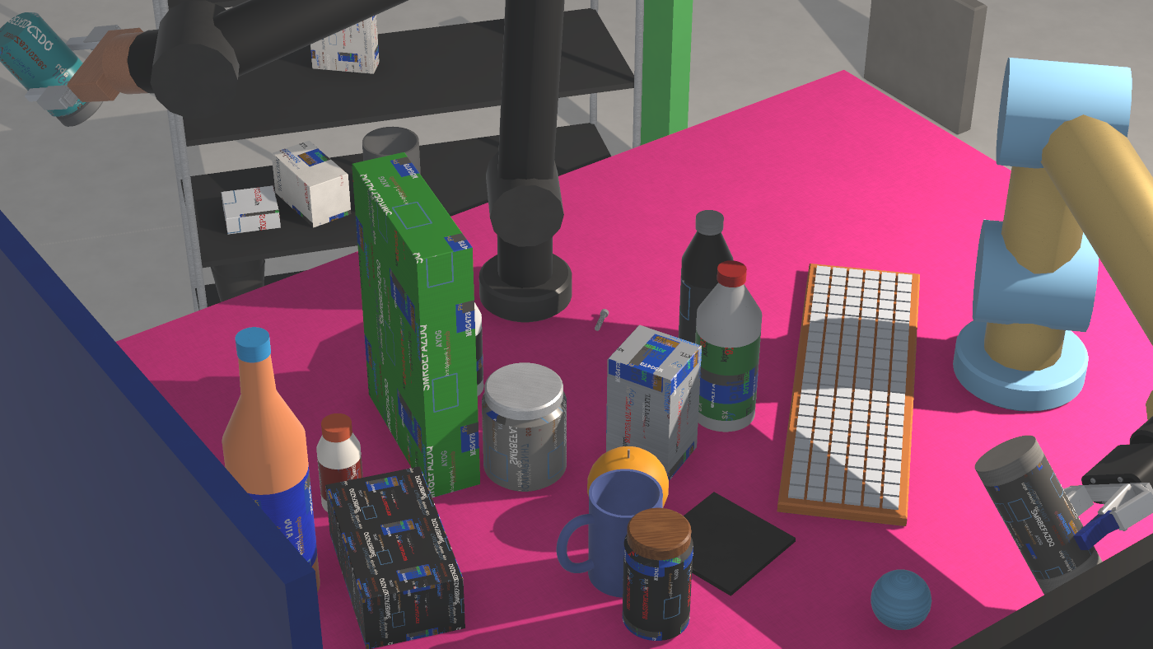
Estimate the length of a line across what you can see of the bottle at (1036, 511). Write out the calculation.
True size ≈ 5.5 cm
Edges: (1007, 527), (1066, 495)
Apparent size = sqrt((1066 - 1007)^2 + (527 - 495)^2) = 67 px
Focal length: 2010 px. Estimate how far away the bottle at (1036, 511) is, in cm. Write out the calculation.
Depth = focal length * true size / apparent size = 2010 * 5.5 / 67 = 165.0 cm
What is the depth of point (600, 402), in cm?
218.5
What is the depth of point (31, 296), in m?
1.42
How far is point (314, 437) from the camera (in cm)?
213.4
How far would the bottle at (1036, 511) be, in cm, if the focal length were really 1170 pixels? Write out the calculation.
Depth = focal length * true size / apparent size = 1170 * 5.5 / 67 = 96.0 cm
